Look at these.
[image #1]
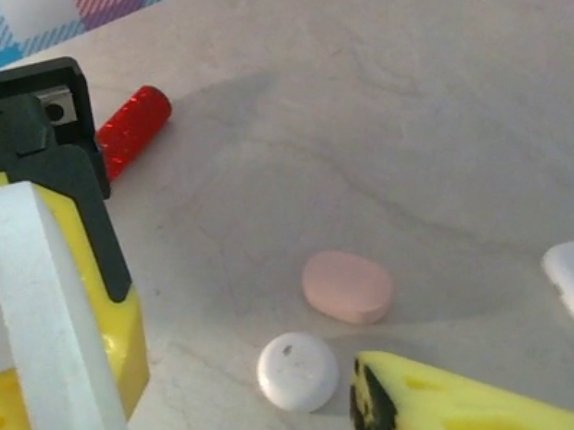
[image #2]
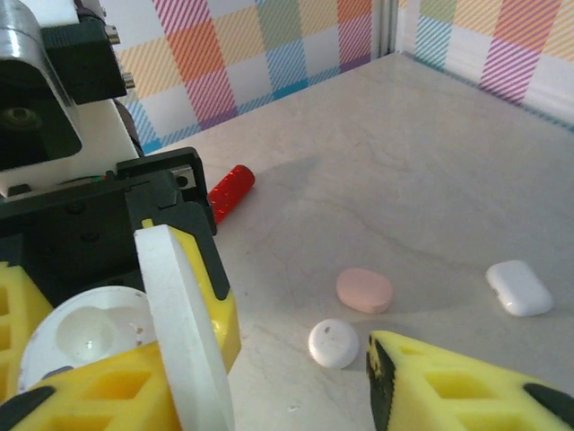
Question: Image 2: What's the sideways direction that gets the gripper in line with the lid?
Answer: left

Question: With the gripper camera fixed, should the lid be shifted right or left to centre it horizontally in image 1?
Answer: right

